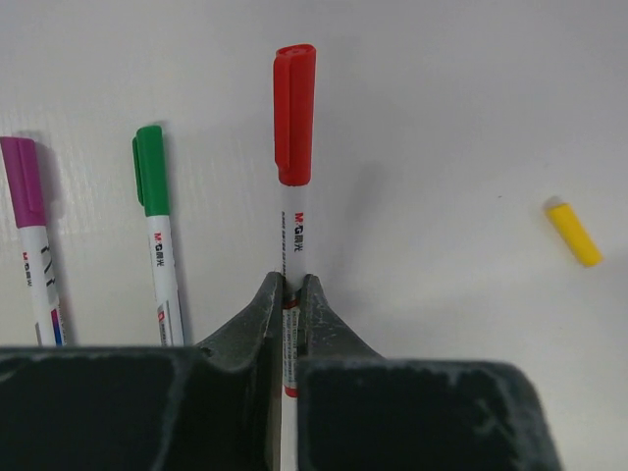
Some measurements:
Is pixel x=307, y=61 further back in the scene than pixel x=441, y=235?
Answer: No
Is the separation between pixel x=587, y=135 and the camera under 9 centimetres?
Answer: No
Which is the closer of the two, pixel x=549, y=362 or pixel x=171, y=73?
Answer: Pixel x=171, y=73
